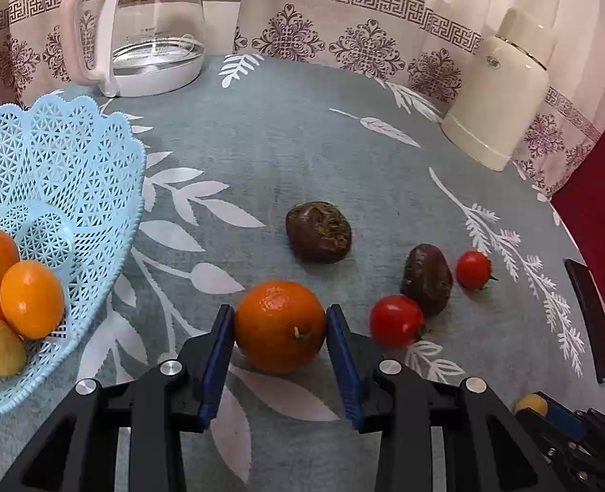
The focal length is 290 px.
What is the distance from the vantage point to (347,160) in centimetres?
25.3

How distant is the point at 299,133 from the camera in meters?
0.264

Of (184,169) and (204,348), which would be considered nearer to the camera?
(204,348)

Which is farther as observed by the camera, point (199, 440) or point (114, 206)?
point (114, 206)

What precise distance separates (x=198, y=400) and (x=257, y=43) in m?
0.507

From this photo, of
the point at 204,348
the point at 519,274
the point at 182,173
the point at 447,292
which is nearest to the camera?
the point at 204,348

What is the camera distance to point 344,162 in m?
0.249

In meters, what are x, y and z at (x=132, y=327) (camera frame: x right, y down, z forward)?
(-0.084, 0.041, 0.124)

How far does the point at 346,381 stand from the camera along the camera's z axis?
0.085 meters

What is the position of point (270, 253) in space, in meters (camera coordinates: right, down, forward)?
(-0.019, 0.005, 0.173)

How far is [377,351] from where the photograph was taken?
0.092 meters

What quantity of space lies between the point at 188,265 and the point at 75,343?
8.3cm

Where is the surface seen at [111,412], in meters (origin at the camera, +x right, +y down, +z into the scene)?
(-0.052, 0.047, 0.058)

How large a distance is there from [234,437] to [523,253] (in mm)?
306

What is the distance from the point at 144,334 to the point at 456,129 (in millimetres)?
446

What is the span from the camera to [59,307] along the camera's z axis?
3.93 inches

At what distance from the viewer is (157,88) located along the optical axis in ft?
0.913

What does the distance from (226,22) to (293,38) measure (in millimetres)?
131

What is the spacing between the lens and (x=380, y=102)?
1.241ft

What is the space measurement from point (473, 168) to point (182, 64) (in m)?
0.389

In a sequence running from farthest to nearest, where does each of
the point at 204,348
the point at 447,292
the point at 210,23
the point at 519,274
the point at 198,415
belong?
the point at 210,23 → the point at 519,274 → the point at 447,292 → the point at 204,348 → the point at 198,415

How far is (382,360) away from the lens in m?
0.088

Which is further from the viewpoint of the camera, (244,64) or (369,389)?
(244,64)
